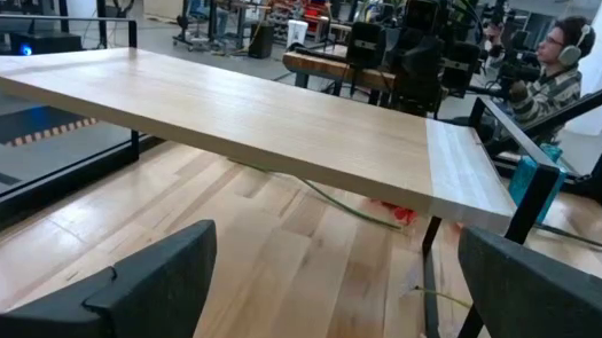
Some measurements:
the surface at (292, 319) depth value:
0.304 metres
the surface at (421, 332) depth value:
0.309 metres
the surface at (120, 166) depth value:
0.508 metres
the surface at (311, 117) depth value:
0.317 metres
